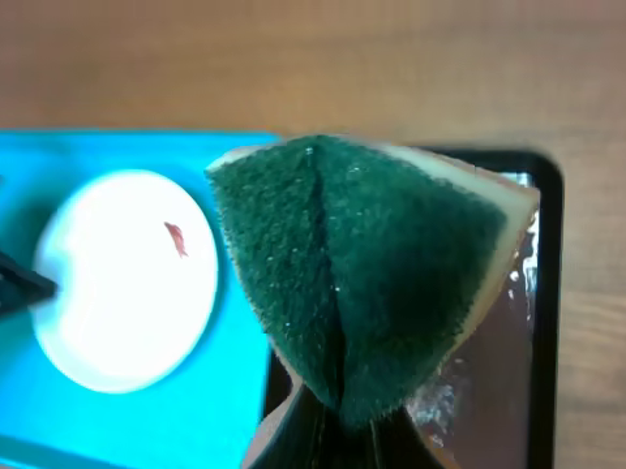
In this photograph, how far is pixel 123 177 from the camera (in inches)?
15.89

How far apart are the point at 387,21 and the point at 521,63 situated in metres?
0.12

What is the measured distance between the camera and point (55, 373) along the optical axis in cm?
40.5

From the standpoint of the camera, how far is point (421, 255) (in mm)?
64

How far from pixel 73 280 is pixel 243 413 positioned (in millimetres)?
208

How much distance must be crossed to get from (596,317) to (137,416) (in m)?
0.37

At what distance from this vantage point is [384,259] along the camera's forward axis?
0.07 m

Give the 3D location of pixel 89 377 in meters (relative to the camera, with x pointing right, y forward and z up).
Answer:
(-0.191, 0.377, -0.123)

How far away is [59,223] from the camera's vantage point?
41.8 centimetres

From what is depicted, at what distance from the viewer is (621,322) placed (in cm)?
26.9

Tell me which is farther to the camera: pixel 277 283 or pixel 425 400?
pixel 425 400

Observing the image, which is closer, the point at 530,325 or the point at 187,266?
the point at 530,325

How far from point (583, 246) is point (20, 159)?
54.0 cm

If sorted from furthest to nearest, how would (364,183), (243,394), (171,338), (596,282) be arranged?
(171,338), (243,394), (596,282), (364,183)

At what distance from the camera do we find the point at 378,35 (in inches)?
14.34

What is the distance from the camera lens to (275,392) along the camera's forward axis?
32.0cm

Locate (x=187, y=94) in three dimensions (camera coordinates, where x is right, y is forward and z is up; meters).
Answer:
(-0.121, 0.418, 0.136)

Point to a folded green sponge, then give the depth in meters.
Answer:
(363,272), 0.067 meters

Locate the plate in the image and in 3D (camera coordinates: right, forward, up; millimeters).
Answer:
[128,282], at (-165, 393, -43)
